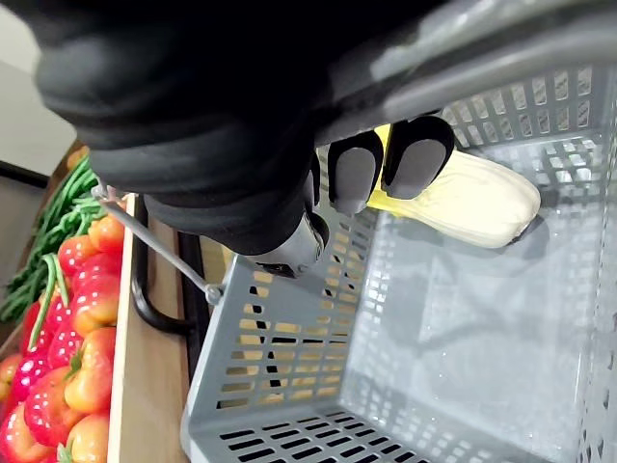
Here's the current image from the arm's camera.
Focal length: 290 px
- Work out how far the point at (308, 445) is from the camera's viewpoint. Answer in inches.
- roughly 9.9 inches
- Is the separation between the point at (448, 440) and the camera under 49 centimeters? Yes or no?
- yes
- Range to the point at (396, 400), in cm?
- roughly 30.5 centimeters
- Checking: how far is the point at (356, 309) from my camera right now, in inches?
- roughly 14.0 inches
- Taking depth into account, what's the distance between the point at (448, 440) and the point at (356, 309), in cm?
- roughly 15.1 centimeters
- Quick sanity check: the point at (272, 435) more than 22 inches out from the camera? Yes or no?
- no
